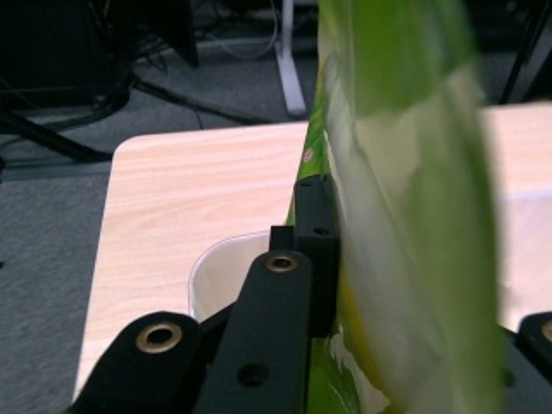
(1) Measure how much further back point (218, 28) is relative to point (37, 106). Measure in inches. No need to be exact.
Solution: 19
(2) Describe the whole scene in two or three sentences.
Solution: A black gripper is holding a shiny green and whitish packet up close to the camera. Below it is a pale wood-grain table with a white, round-rimmed container on it. Behind the table are a grey carpeted floor, dark furniture and some cables.
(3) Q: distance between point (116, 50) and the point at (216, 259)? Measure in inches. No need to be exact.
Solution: 58
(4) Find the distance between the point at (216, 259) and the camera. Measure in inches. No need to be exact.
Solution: 7
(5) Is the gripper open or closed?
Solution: The gripper looks closed on the item it is holding.
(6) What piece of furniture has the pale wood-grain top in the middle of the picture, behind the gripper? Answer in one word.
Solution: Table
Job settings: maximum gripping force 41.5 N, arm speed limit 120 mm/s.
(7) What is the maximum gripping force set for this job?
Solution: The maximum gripping force is set to 41.5 N.
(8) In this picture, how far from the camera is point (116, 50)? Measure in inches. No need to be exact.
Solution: 56
